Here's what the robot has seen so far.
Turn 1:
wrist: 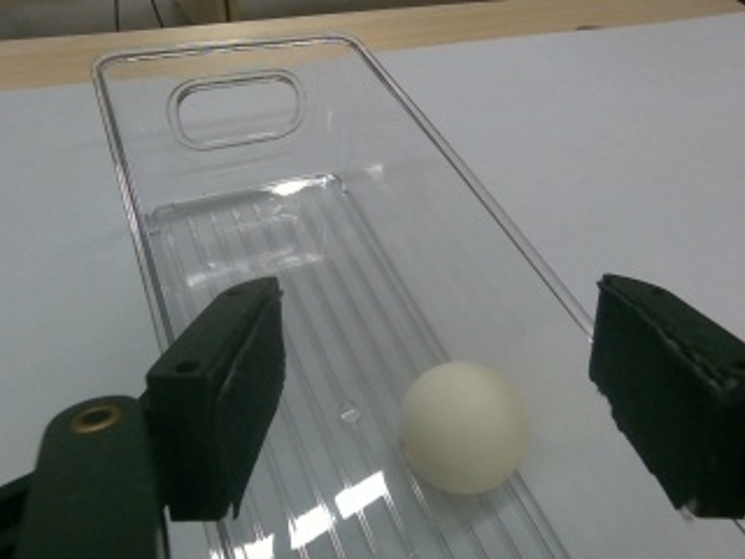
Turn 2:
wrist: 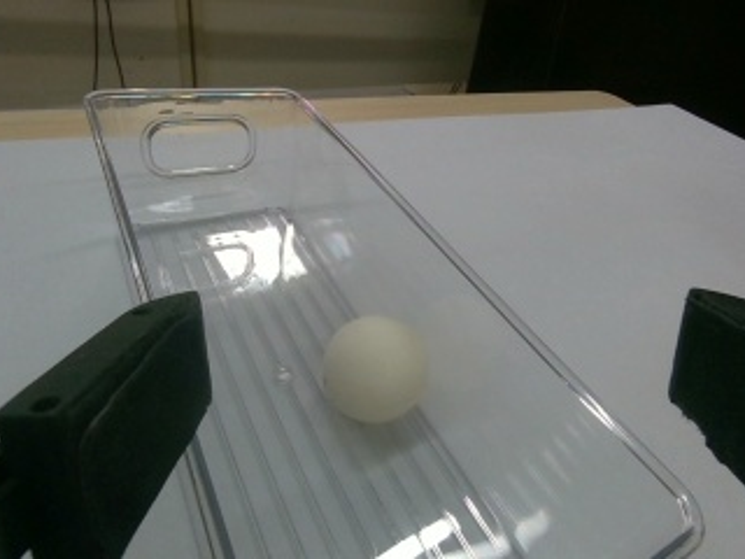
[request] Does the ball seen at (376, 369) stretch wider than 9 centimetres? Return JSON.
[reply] {"answer": false}
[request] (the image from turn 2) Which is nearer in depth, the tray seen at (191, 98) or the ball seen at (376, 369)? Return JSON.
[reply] {"answer": "ball"}
